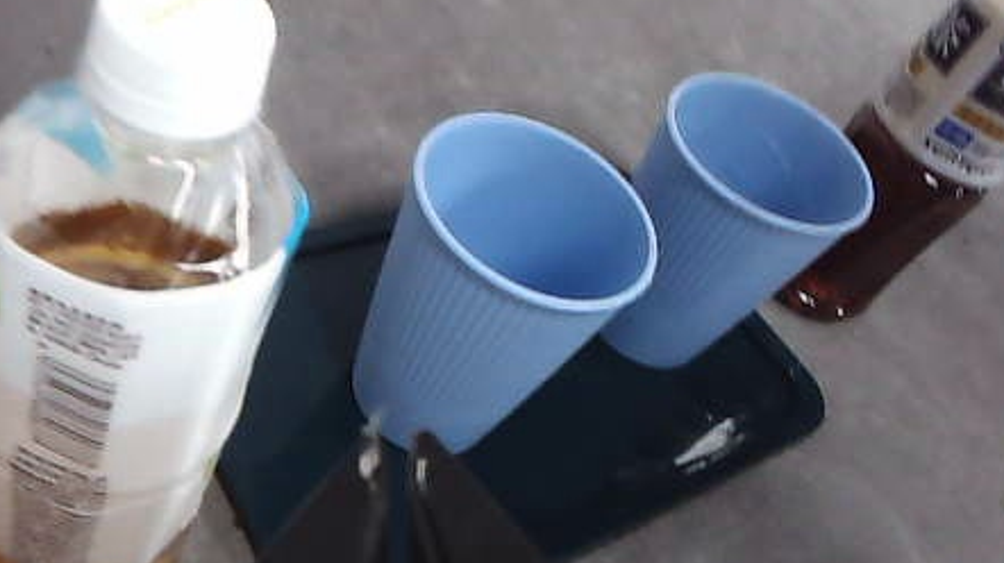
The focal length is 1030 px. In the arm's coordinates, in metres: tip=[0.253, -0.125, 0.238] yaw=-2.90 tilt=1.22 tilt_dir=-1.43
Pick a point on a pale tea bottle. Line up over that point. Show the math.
Pale tea bottle: pixel (121, 312)
Where the gripper would land: below the picture
Gap right in the picture ≈ -0.040 m
Gap up in the picture ≈ 0.053 m
Picture right, in the arm's axes = (cos(yaw), sin(yaw)) = (cos(-2.90), sin(-2.90)) = (-0.971, -0.239)
Picture up, in the arm's axes = (-sin(yaw), cos(yaw)) = (0.239, -0.971)
Move = gap right * picture right + gap up * picture up = -0.040 * (-0.971, -0.239) + 0.053 * (0.239, -0.971) = (0.052, -0.042) m
Target = tip + move = (0.253, -0.125) + (0.052, -0.042) = (0.305, -0.167) m
Length of the move = sqrt(0.052^2 + (-0.042)^2) = 0.067 m
Lined up to begin with (within 0.02 m)? 0.067 >= 0.02, so no
